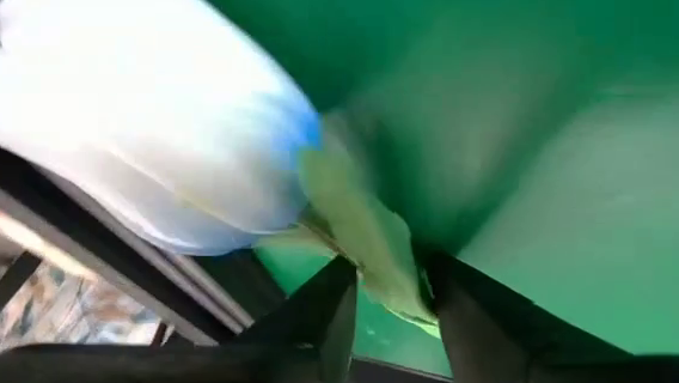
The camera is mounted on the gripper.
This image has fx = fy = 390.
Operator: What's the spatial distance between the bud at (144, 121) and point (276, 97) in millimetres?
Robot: 33
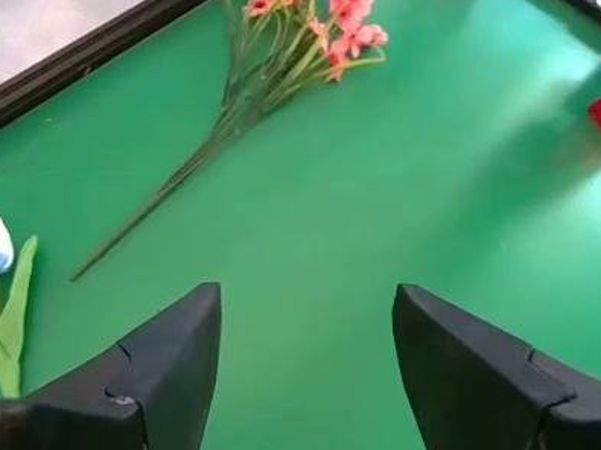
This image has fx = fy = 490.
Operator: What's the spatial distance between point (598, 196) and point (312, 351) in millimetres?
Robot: 306
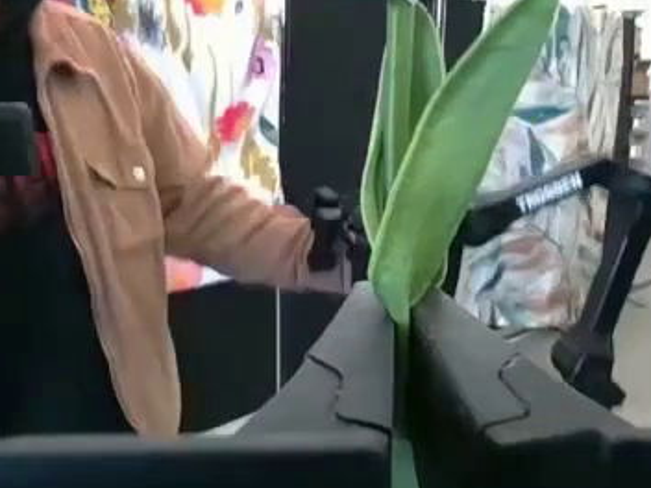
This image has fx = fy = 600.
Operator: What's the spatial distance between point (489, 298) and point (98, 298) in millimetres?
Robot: 2815
